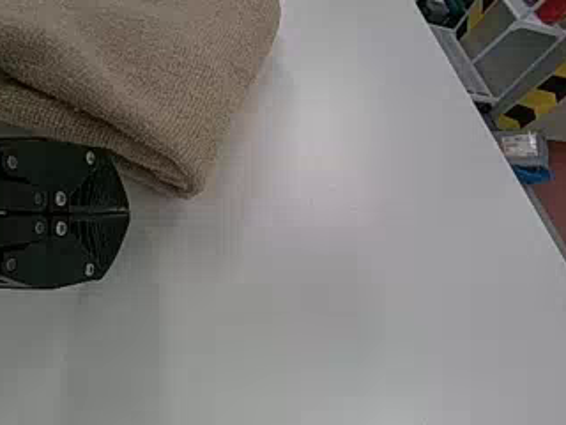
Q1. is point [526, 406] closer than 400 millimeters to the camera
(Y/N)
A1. Y.

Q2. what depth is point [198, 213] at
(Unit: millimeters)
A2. 218 millimeters.

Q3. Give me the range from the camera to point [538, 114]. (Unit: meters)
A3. 1.964 meters.

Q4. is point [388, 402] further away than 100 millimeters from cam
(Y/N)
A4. Y.

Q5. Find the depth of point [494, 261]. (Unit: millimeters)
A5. 298 millimeters.

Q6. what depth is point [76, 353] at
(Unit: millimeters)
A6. 163 millimeters.

